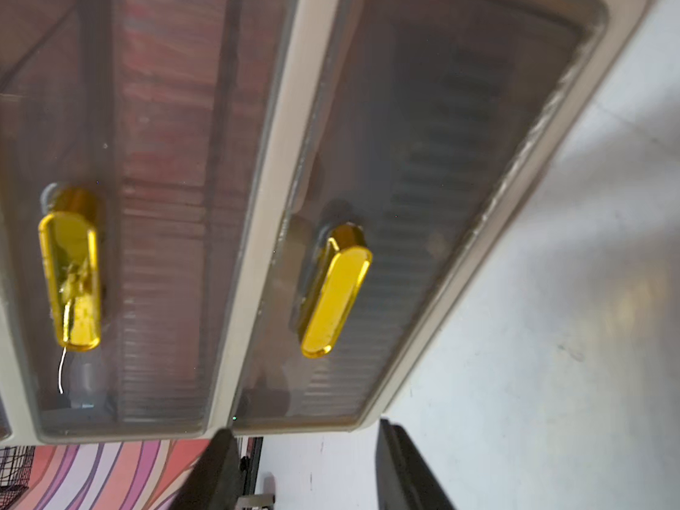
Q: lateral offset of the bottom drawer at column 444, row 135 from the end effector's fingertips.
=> 0.04m right.
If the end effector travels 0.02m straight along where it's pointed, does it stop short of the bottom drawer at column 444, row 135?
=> Yes.
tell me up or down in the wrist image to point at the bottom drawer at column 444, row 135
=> Up.
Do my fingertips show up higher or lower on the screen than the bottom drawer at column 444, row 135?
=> Lower.
